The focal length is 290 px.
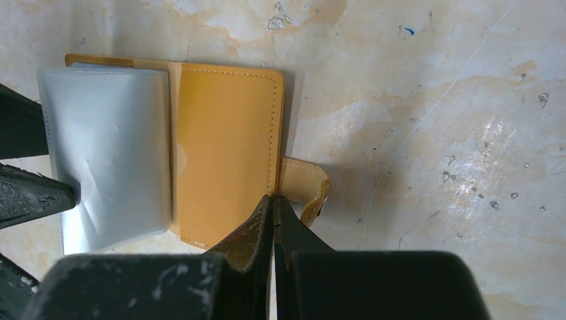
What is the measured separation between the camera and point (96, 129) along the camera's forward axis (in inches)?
5.65

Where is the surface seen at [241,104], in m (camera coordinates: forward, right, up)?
(0.143, -0.020, 0.029)

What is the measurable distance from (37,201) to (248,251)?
0.12 meters

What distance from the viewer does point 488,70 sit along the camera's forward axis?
0.352 ft

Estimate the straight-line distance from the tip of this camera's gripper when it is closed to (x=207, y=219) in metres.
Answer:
0.04

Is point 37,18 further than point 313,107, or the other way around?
point 37,18

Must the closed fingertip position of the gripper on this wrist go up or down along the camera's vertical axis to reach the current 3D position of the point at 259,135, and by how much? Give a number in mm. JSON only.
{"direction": "up", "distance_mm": 34}

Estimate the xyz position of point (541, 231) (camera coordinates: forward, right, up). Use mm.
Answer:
(111, 100, -27)

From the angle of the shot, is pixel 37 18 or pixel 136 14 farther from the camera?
pixel 37 18

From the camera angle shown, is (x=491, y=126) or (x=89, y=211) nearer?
(x=491, y=126)

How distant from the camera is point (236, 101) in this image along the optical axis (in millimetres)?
144

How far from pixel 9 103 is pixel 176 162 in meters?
0.10

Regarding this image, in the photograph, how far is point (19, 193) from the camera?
0.409 ft

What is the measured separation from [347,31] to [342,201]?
0.08 metres

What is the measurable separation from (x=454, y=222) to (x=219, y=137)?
0.385 ft

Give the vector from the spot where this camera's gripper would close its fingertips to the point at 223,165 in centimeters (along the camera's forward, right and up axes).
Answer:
(0.5, -2.8, 1.8)

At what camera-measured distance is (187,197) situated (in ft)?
0.55

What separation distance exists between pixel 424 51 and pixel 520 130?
46mm

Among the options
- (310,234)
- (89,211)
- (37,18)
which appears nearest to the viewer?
(310,234)

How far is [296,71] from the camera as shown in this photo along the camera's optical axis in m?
0.14

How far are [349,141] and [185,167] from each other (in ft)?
0.30

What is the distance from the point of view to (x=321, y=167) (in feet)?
0.46

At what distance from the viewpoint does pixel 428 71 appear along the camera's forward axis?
0.12 metres

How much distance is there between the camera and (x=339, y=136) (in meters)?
0.13

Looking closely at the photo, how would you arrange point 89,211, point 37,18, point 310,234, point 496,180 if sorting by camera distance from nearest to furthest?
point 310,234
point 496,180
point 89,211
point 37,18

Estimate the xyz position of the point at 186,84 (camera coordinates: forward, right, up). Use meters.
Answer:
(0.153, -0.051, 0.041)

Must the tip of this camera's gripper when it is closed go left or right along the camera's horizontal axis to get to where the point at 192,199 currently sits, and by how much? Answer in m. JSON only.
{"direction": "left", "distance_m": 0.049}
